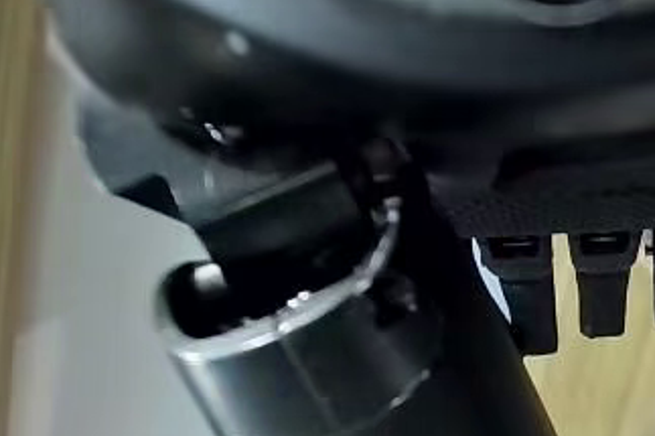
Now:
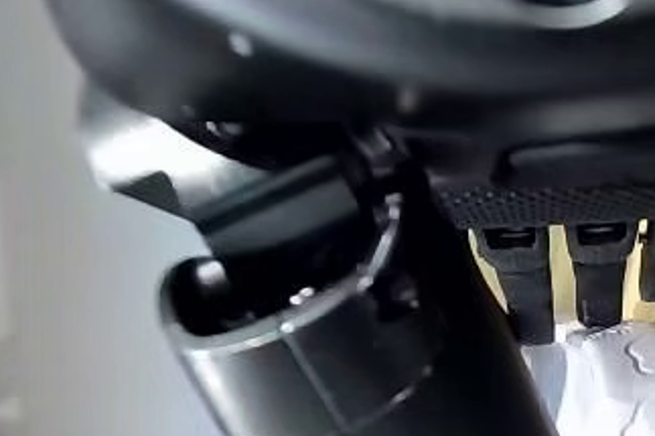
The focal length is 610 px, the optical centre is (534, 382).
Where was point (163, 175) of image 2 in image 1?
on the gripper
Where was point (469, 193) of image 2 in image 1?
on the gripper
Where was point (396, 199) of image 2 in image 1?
on the gripper
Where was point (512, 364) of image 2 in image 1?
on the gripper
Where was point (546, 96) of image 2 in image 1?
on the gripper
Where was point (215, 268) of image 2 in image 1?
on the gripper
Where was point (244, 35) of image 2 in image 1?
on the gripper
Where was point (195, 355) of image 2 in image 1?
on the gripper
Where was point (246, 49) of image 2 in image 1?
on the gripper
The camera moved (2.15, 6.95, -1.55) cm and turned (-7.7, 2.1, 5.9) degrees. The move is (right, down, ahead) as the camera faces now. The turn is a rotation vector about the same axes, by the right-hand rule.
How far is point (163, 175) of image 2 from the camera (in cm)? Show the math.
In image 1: it moves with the camera, so can't triangulate
Depth by eye ~ 5.7 cm
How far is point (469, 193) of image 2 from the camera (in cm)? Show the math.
In image 1: it moves with the camera, so can't triangulate
Depth by eye ~ 6.7 cm
